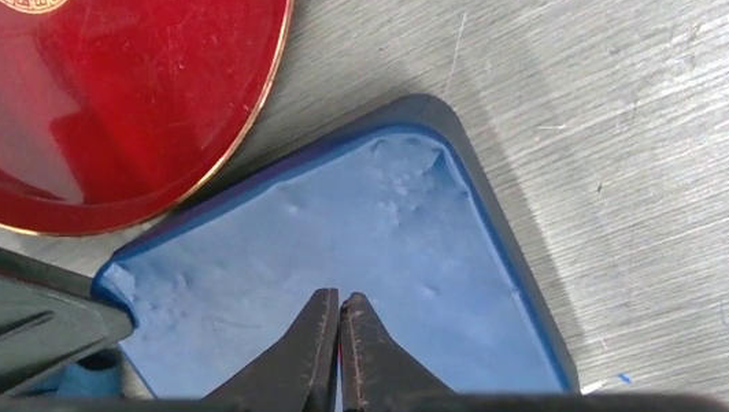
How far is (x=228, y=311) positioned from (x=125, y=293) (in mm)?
49

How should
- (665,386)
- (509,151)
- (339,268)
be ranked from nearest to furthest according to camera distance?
(339,268) → (509,151) → (665,386)

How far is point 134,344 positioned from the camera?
27.8cm

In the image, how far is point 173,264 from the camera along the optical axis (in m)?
0.270

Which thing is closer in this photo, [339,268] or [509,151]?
[339,268]

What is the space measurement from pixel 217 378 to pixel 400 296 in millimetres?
100

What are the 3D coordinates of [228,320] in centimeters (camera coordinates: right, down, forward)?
(-6.2, 5.3, 26.7)

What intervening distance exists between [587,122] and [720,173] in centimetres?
6.1

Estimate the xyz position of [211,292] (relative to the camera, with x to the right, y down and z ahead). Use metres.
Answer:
(-0.070, 0.039, 0.267)

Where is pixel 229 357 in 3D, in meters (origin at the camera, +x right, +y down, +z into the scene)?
(-0.063, 0.072, 0.274)

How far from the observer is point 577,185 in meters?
0.278

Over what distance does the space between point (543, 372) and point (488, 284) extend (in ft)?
0.146

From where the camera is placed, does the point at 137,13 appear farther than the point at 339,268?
Yes

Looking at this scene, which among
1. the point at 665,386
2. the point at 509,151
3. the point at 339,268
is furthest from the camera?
the point at 665,386

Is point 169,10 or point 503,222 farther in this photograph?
point 169,10

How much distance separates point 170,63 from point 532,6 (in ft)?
0.571

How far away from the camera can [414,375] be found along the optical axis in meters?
0.090

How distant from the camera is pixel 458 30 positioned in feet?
0.877

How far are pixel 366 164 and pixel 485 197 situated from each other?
0.168ft

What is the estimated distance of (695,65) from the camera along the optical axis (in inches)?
9.93

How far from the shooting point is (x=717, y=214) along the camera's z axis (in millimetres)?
269

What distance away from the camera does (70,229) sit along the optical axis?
318 millimetres

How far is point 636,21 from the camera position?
25.2cm
